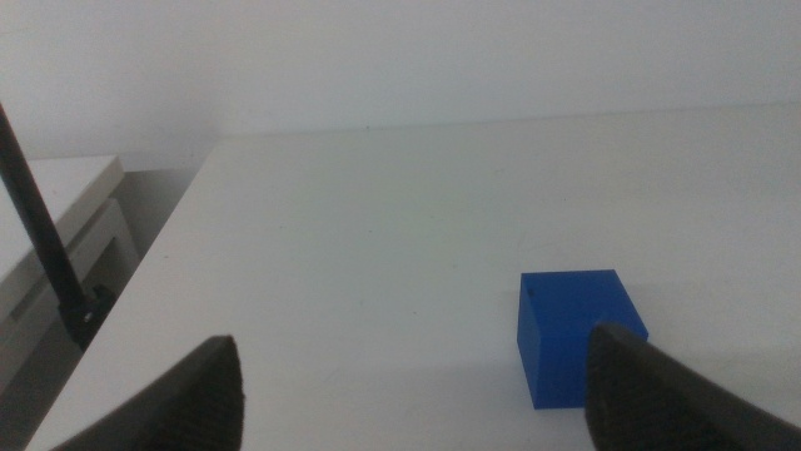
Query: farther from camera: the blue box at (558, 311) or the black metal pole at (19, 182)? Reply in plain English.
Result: Depth comparison of the blue box at (558, 311) and the black metal pole at (19, 182): the farther is the black metal pole.
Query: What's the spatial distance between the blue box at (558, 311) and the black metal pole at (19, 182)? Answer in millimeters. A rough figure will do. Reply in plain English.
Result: Between the blue box at (558, 311) and the black metal pole at (19, 182), the distance is 384mm.
